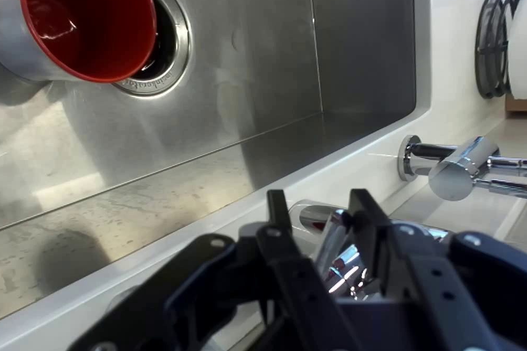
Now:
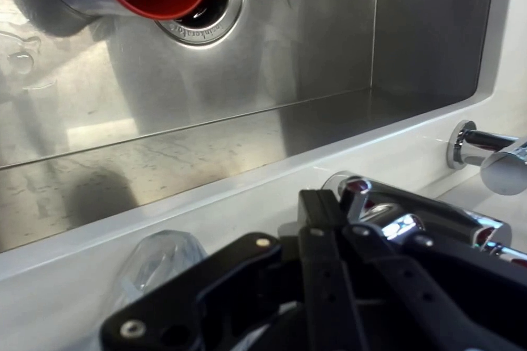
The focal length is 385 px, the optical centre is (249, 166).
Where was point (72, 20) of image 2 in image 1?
[23, 88]
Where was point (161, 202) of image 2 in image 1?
[129, 257]
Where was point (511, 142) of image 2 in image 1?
[452, 151]
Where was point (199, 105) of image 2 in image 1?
[159, 151]
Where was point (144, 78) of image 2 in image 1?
[101, 134]
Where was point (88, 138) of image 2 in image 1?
[50, 200]
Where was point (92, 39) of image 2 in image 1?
[44, 103]
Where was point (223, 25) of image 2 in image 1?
[173, 73]
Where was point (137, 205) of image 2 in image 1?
[105, 264]
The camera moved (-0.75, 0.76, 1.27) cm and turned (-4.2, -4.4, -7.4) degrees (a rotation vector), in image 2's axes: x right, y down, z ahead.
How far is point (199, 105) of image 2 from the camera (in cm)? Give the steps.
Same point in image 1: (159, 151)
Lens distortion: small
Corrected for the turn = (159, 151) rotated by (4.2, 4.4, 7.4) degrees = (194, 114)
Parallax in y = 114 − 105 = 9 px, too small to triangulate
Depth by eye ≈ 39.1 cm
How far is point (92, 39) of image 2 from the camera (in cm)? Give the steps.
Same point in image 1: (44, 103)
Lens distortion: small
Corrected for the turn = (44, 103) rotated by (4.2, 4.4, 7.4) degrees = (89, 53)
Parallax in y = 53 − 39 = 14 px
Pixels from centre = 53 − 166 = -113 px
Depth = (focal length × move down − pixels from centre × move ahead) / parallax = (385 × 0.76 − (-113) × 1.27) / 14 = (292.6 − (-143.51)) / 14 = 436.11 / 14 = 31.2 cm
